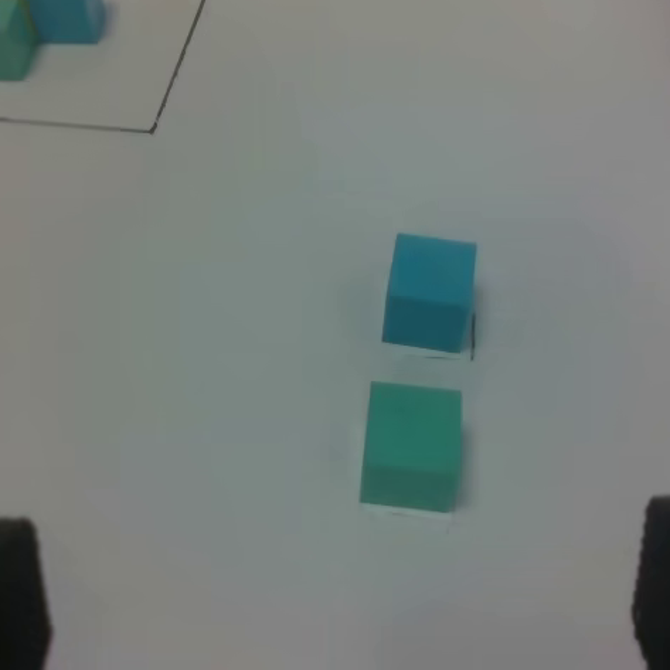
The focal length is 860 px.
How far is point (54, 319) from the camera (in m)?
0.449
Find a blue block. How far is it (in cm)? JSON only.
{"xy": [431, 291], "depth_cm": 41.2}
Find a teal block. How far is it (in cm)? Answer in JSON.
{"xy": [414, 444], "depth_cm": 36.1}
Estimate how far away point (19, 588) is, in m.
0.109
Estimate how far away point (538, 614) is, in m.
0.354
